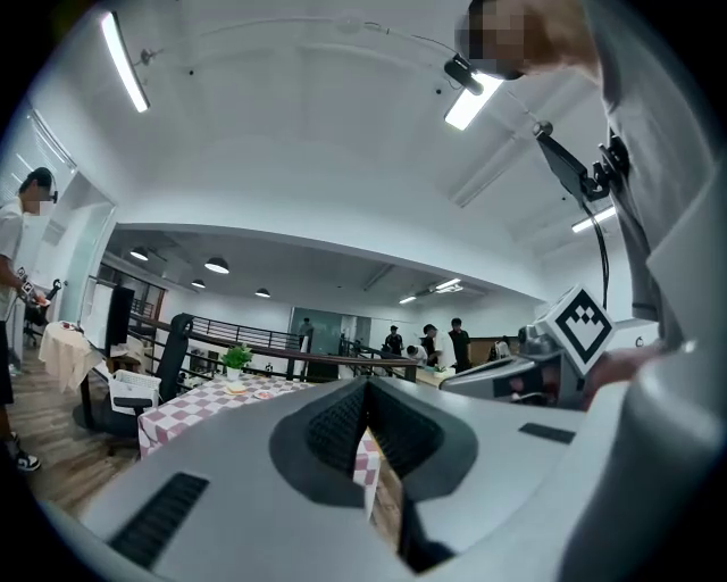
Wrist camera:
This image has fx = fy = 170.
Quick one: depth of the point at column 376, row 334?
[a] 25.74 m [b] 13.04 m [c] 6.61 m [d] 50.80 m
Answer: [c]
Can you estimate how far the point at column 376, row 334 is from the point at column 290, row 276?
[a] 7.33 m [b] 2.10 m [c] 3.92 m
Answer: [c]
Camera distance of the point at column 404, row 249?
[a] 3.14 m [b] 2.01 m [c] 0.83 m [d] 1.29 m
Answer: [b]
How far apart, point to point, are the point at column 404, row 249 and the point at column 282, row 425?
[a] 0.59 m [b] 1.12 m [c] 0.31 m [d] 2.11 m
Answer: [d]
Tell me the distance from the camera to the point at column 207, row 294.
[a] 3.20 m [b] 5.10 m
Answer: [b]
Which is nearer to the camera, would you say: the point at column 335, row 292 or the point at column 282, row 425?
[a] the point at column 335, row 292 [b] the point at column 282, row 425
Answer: [b]
